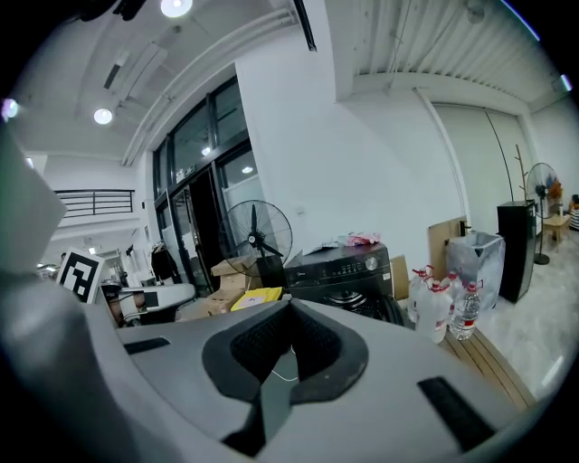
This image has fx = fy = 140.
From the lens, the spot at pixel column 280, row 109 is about 1347 mm away.
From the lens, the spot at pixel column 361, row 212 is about 1273 mm away.
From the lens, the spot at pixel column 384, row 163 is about 1133 mm away.
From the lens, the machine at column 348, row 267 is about 651 mm away.
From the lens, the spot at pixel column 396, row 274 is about 1201 mm away.
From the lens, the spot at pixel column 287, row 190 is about 1463 mm away.
